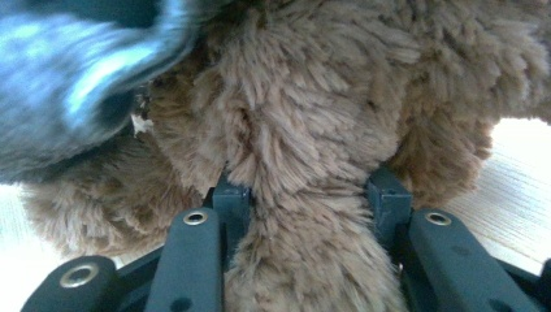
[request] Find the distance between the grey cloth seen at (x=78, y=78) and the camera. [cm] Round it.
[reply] 7
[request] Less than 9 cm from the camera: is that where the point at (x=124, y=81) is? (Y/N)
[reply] Y
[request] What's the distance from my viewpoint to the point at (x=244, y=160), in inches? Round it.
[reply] 3
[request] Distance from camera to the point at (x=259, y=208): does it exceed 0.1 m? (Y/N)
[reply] N
